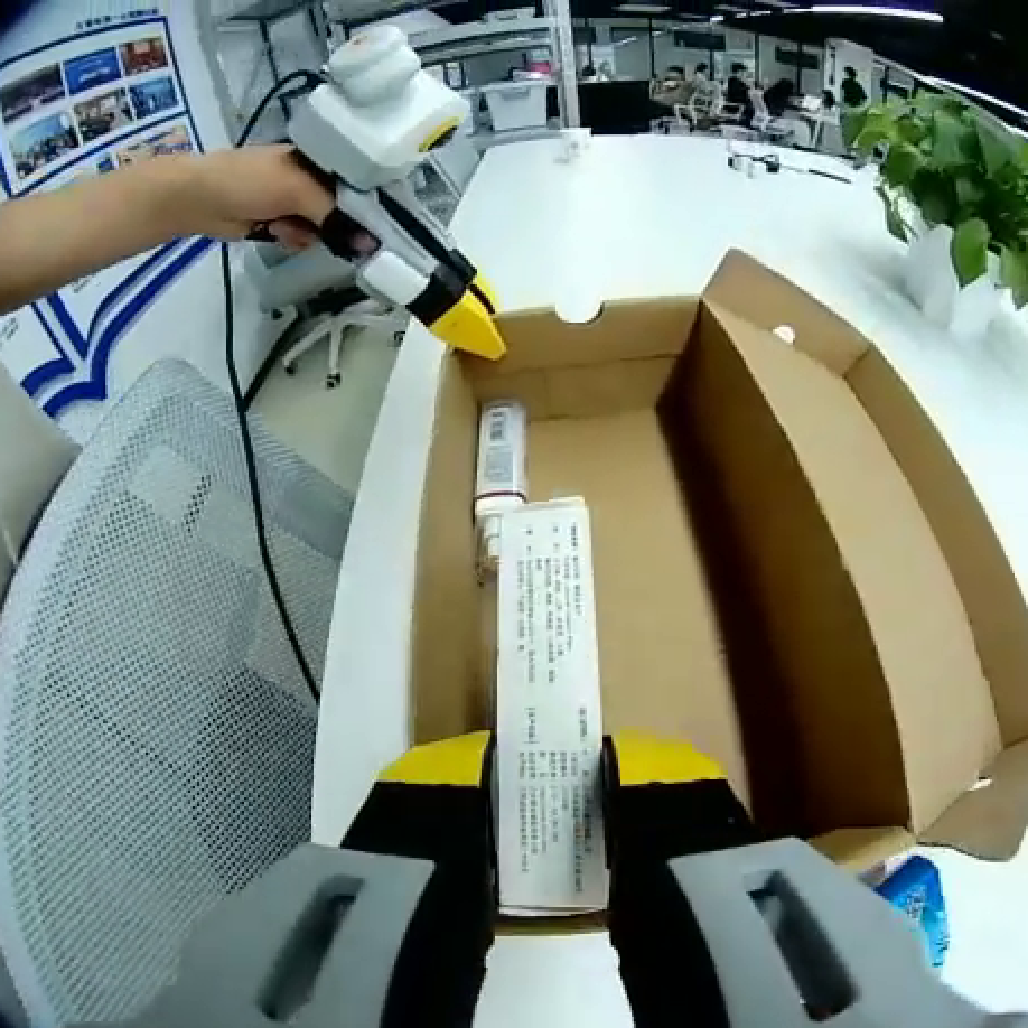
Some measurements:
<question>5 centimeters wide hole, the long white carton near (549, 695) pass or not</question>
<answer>yes</answer>
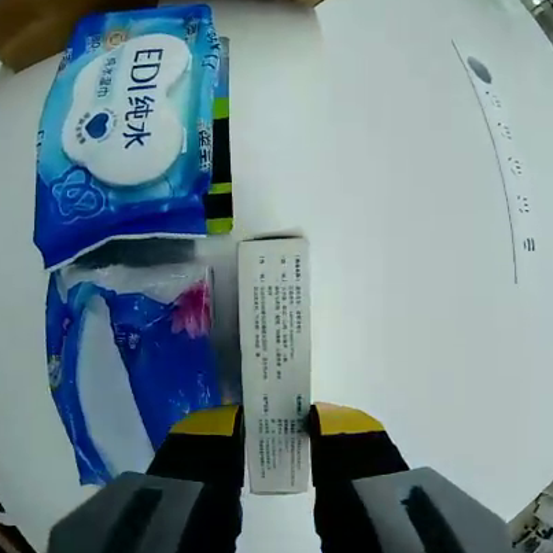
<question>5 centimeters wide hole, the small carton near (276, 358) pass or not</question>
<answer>yes</answer>
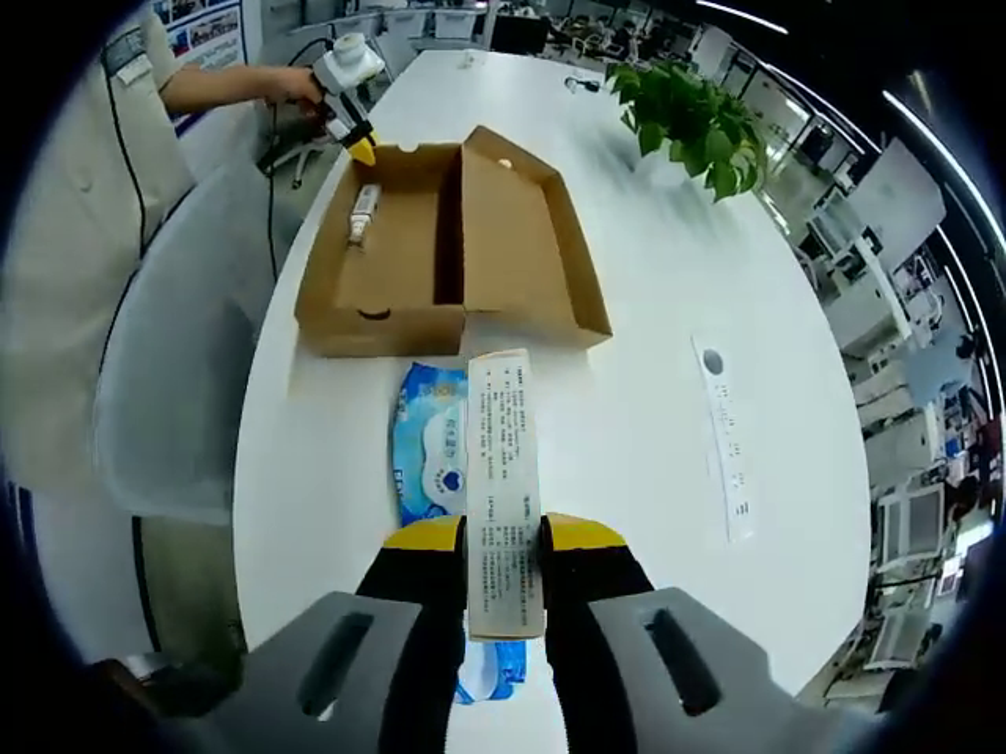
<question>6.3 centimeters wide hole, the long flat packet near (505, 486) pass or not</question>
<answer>yes</answer>
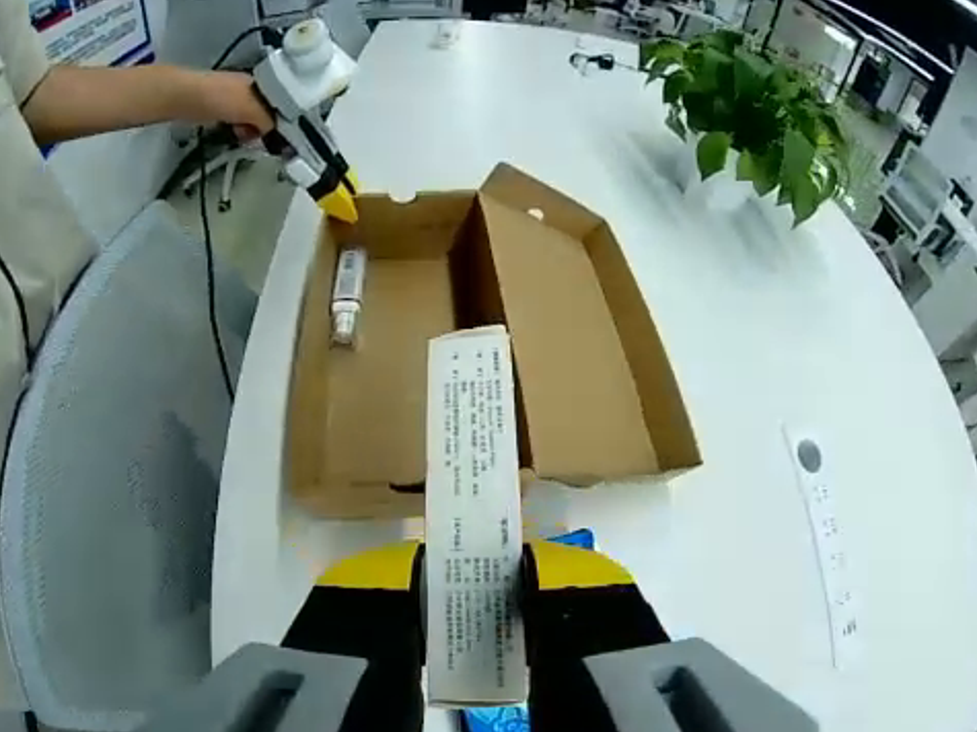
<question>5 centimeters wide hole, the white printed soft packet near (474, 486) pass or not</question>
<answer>yes</answer>
